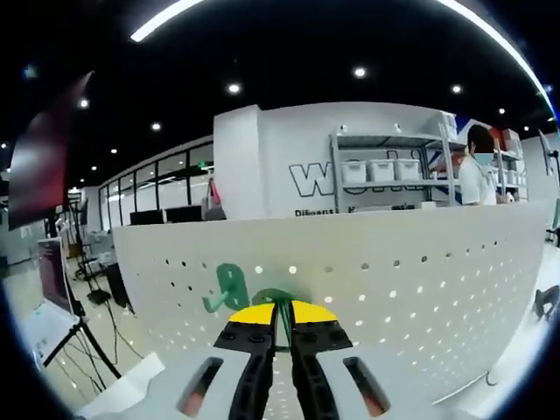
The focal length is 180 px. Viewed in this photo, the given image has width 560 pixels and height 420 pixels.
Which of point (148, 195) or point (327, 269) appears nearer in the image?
point (327, 269)

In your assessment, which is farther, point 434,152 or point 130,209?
point 130,209

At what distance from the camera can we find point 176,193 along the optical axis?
137.39 inches

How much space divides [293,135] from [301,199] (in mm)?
958

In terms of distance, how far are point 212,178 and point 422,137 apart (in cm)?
283.5

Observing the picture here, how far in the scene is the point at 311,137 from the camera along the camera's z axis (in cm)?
245.5

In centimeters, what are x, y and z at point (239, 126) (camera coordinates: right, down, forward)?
(-62.8, -129.1, 237.5)

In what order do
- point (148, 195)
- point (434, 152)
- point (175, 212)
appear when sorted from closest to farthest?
point (434, 152) < point (175, 212) < point (148, 195)

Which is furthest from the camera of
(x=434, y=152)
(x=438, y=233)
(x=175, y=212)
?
(x=175, y=212)

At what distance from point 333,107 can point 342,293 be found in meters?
2.893

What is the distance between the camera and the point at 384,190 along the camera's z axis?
7.443 feet

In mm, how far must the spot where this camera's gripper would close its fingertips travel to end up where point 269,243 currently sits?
42

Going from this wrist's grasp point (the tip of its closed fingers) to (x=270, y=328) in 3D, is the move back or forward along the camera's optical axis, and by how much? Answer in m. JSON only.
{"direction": "back", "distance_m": 0.052}

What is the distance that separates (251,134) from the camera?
2.349m

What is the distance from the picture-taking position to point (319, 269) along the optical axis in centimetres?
12.6

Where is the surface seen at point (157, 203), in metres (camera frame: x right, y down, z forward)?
(-2.994, -0.313, 3.653)

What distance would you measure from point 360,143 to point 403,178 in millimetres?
708

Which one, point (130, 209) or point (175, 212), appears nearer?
point (175, 212)

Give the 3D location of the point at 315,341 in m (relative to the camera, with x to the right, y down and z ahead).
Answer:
(0.014, 0.054, 0.066)

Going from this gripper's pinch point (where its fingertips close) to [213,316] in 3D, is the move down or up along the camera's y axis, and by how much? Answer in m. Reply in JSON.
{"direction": "down", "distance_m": 0.043}

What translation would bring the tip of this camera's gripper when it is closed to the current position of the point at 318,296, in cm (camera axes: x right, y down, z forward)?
(1.5, 0.4, 0.1)

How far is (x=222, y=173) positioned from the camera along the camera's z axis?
2480mm

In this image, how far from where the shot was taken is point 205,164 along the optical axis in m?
3.186

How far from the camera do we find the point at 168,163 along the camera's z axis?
3.499 metres

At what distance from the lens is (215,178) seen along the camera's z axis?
8.230 ft

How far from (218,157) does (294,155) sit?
110.2cm

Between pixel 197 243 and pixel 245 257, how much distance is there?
4.7 centimetres
